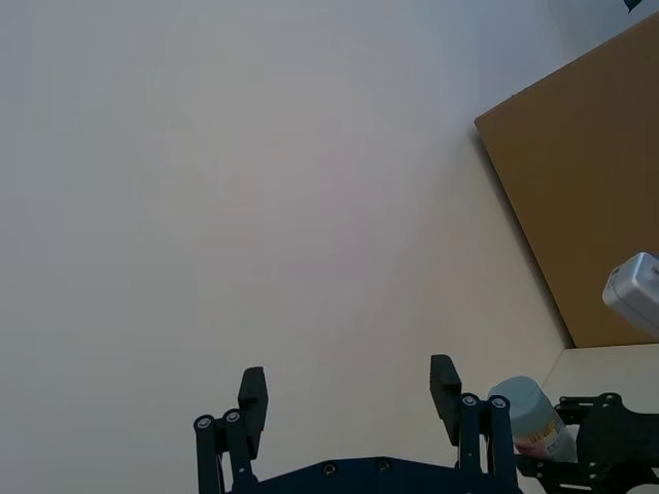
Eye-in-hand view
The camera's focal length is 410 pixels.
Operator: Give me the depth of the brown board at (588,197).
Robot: ~29.5 inches.
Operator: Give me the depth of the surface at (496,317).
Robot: ~29.6 inches.
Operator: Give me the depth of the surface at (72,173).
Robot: ~14.6 inches.
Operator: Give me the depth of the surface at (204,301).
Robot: ~16.6 inches.
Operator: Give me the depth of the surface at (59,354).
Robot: ~13.2 inches.
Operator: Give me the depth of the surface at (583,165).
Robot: ~28.9 inches.
